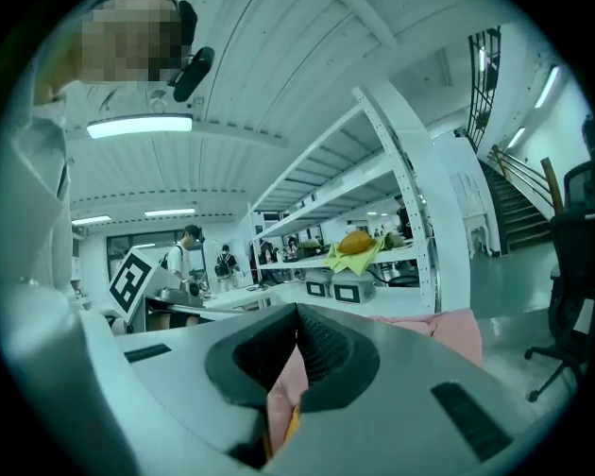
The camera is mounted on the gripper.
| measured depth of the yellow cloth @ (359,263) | 730mm |
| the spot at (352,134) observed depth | 851mm |
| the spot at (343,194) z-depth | 812mm |
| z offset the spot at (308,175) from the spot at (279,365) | 1271mm |
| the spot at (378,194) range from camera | 1015mm |
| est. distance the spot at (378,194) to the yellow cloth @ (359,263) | 644mm |
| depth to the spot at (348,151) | 1059mm |
